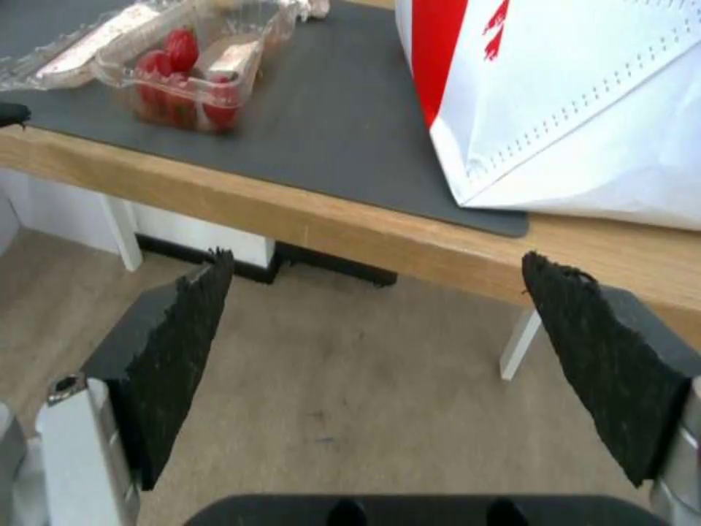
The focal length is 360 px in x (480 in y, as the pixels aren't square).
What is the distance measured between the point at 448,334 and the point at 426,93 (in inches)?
41.09

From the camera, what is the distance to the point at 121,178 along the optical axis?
0.780ft

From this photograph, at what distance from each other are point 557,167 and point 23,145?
344 millimetres

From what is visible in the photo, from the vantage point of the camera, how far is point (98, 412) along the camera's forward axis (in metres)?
0.064

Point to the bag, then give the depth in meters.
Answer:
(584, 103), 0.191 meters

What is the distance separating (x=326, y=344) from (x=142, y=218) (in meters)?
0.745

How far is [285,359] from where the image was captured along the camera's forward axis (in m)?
1.095

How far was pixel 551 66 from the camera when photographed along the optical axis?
18.6cm

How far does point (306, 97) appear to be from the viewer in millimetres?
316

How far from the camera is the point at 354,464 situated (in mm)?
921

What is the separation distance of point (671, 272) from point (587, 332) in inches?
6.83

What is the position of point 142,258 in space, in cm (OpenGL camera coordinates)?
(-77.0, 0.8, -129.8)

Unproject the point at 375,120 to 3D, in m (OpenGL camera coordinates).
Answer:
(0.018, 0.088, -0.299)

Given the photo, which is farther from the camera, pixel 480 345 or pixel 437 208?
pixel 480 345

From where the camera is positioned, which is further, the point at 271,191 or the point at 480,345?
the point at 480,345

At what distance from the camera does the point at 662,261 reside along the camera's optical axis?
0.218 metres

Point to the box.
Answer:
[182,66]

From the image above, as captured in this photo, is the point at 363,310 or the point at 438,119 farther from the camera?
the point at 363,310

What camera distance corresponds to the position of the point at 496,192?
0.719ft
